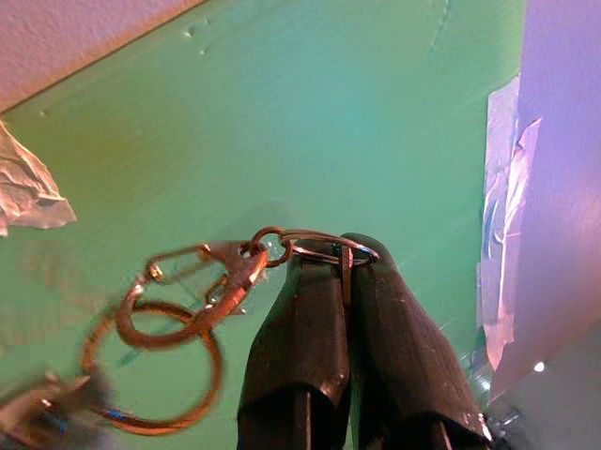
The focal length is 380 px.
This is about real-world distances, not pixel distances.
The straight-line distance between the point at (x=341, y=193) and the point at (x=294, y=130) is 52mm.
The point at (x=401, y=308) and the point at (x=31, y=315) sit about 166mm from each other.
The estimated depth of the point at (x=10, y=116) from the camera is 124mm.
